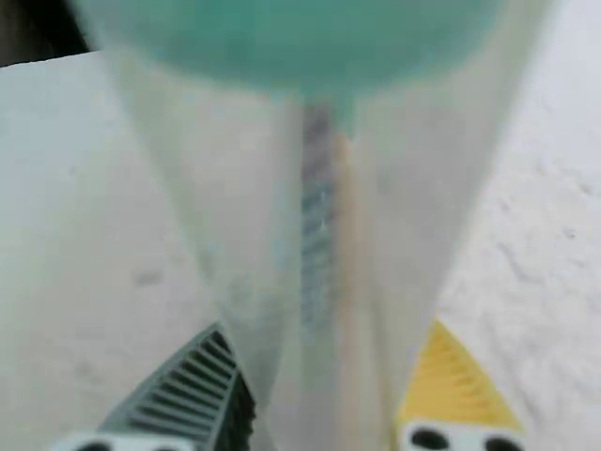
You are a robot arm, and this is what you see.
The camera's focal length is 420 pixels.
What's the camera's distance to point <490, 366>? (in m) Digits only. 0.208
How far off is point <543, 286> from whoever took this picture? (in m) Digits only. 0.235
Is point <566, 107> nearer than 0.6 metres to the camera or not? Yes.
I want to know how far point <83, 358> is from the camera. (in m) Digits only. 0.216
